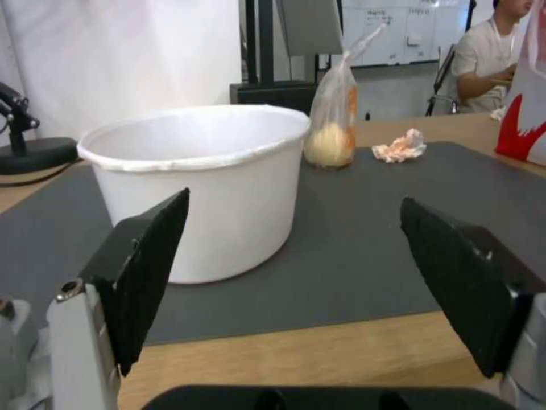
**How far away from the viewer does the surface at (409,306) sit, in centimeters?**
21.5

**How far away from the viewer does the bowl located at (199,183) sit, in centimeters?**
19.3

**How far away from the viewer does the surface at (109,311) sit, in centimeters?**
7.6

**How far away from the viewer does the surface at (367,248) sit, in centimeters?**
28.0

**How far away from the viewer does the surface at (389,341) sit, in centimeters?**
19.1

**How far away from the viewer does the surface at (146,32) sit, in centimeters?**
70.4

